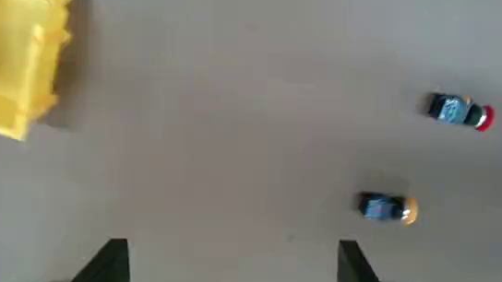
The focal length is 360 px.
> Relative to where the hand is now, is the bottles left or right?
right
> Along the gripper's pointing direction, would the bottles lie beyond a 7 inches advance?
Yes.
